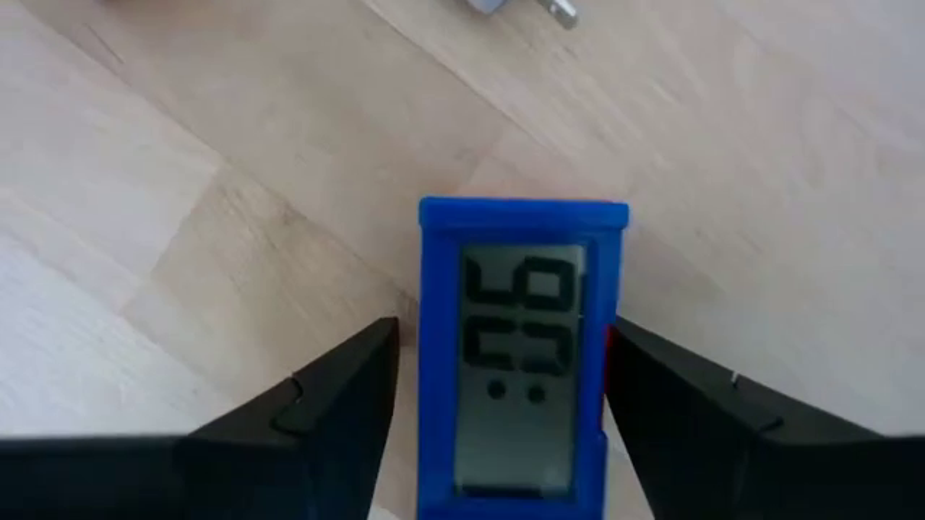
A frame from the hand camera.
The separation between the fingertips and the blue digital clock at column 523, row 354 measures 0.7 inches.
